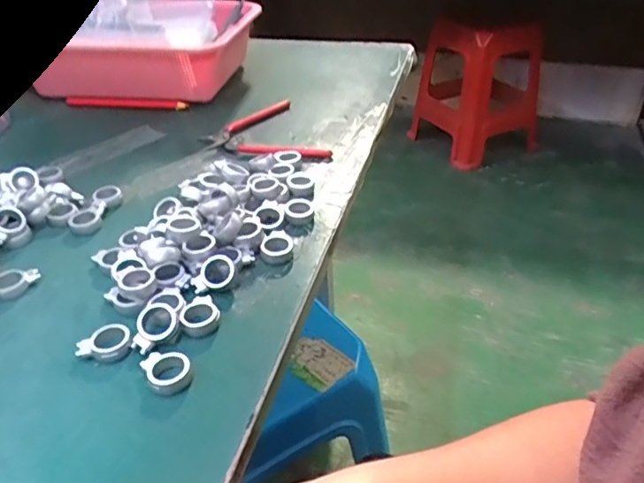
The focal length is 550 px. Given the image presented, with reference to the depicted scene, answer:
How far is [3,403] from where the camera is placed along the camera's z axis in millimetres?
331

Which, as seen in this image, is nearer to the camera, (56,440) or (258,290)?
(56,440)

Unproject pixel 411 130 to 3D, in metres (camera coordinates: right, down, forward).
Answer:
(0.334, -0.413, 2.059)

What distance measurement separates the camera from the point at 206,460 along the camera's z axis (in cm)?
29.5

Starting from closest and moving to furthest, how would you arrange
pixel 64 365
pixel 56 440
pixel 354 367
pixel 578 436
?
pixel 578 436 < pixel 56 440 < pixel 64 365 < pixel 354 367

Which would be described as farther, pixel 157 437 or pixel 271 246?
pixel 271 246

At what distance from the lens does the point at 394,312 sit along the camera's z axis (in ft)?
4.520

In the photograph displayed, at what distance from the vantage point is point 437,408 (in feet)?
3.883

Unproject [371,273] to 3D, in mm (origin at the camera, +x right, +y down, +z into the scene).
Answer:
(131, 86, 1481)

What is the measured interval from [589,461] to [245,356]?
19.9 cm

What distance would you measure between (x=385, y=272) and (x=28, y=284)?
1149 millimetres

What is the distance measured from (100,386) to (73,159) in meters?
0.327

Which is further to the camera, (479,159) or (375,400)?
(479,159)

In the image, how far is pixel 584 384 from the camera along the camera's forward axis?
4.020 feet

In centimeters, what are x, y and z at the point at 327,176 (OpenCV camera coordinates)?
(0.6, -6.3, 53.4)

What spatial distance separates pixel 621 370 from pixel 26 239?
44.7 cm

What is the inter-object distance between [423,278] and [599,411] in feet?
4.053

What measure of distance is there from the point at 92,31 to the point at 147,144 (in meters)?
0.157

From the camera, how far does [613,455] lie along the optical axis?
0.837 ft

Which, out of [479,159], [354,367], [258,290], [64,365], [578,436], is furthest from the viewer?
[479,159]

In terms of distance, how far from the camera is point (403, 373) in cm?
124.0

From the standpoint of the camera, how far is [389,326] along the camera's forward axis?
4.420ft

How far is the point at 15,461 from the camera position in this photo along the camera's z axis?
30.0cm
